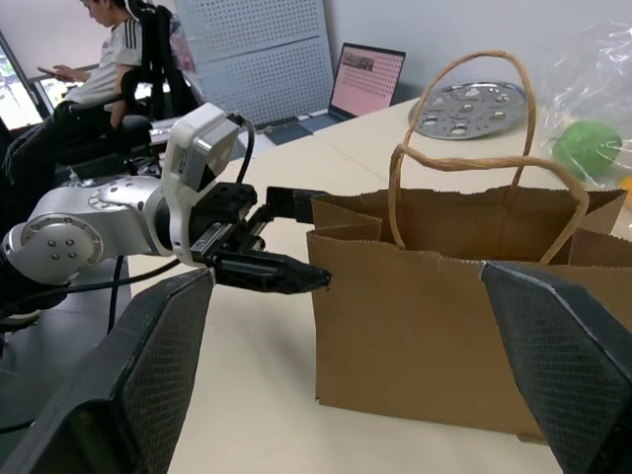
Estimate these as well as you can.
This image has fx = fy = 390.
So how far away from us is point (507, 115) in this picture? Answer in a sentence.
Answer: I'd say 65.5 cm.
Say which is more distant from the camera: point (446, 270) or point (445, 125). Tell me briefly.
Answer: Looks like point (445, 125).
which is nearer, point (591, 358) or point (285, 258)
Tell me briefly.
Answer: point (591, 358)
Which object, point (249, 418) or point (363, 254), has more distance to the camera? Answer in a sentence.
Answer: I'd go with point (249, 418).
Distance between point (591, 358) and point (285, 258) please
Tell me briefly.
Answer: approx 17.9 cm
